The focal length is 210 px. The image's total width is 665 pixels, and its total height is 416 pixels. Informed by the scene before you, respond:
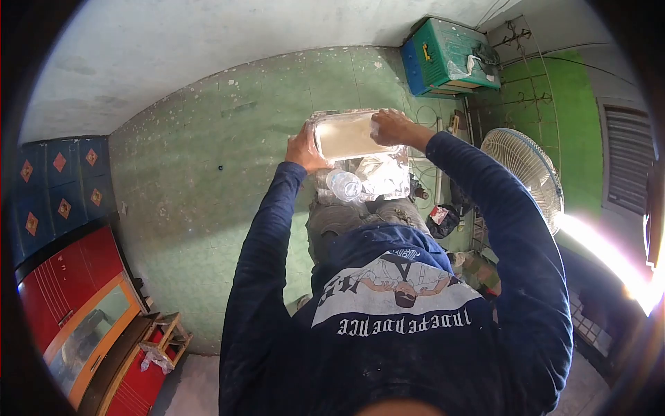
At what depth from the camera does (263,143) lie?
3.996 ft

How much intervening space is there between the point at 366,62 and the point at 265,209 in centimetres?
126.4

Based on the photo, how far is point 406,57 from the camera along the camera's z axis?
1056mm

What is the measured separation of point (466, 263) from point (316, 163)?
1.682 metres

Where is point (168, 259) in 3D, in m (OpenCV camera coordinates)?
(-1.324, 0.348, 1.269)

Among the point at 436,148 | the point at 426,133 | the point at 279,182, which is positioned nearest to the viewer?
the point at 436,148

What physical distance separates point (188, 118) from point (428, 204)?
182.9 cm

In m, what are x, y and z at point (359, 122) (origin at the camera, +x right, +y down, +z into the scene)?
(0.068, -0.265, 0.572)

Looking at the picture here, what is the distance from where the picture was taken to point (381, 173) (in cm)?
59.5

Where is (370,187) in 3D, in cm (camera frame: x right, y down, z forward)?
(9.9, -8.0, 61.0)

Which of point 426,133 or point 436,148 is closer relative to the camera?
point 436,148

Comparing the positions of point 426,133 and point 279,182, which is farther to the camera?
point 279,182

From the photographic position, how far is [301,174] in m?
0.450

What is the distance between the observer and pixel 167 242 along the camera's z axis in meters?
1.242

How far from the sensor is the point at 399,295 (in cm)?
24.2

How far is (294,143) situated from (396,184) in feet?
1.129

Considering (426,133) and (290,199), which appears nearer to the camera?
(426,133)

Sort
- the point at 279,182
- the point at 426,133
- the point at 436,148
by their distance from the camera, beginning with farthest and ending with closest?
the point at 279,182, the point at 426,133, the point at 436,148

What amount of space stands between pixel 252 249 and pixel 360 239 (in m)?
0.202

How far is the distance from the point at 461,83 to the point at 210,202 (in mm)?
1765

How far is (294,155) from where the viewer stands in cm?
44.6

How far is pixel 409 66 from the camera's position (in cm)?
106.9

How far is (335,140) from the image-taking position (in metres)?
0.618
